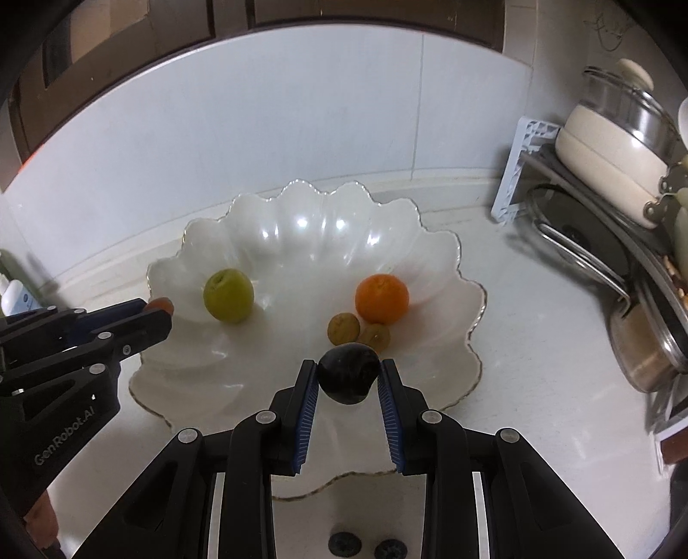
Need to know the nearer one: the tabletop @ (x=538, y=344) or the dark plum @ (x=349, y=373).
dark plum
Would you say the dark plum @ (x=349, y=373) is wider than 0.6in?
Yep
